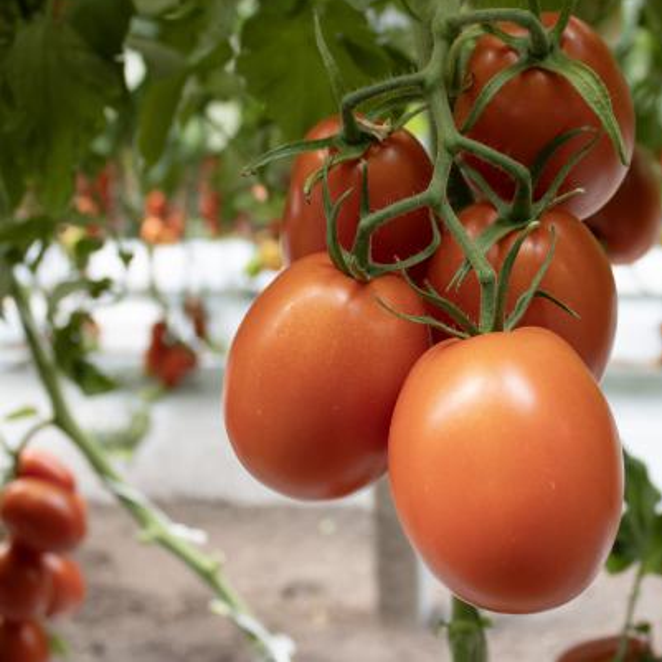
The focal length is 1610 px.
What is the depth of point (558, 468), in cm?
40.8
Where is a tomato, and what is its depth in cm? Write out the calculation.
Position in the image: (507, 469)
Opposite edges: (481, 337), (534, 611)
Span in the image = sqrt((534 - 481)^2 + (611 - 337)^2) = 279 px
Real span ≈ 7.1 cm
Distance from the camera = focal length * real span / span in the image = 1610 * 7.1 / 279 = 41.0 cm
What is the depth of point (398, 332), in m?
0.446
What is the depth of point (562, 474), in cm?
40.8
